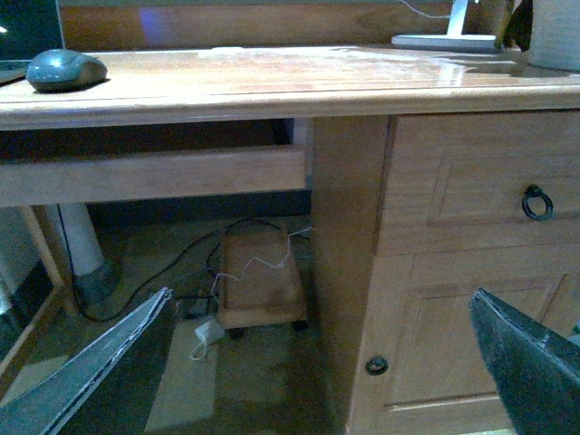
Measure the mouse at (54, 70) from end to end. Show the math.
True size ≈ 8.6 cm
Edge pixels: (27, 70), (106, 70)
Size in pixels = 106 - 27 = 79 px
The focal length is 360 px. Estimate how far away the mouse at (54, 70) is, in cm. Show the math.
Depth = focal length × true size / size in pixels = 360 × 8.6 / 79 = 39.2 cm
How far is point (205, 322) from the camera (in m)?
1.122
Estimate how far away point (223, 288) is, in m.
1.067
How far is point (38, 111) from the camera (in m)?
0.347
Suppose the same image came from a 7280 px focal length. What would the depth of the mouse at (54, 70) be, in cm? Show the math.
Depth = focal length × true size / size in pixels = 7280 × 8.6 / 79 = 792.5 cm
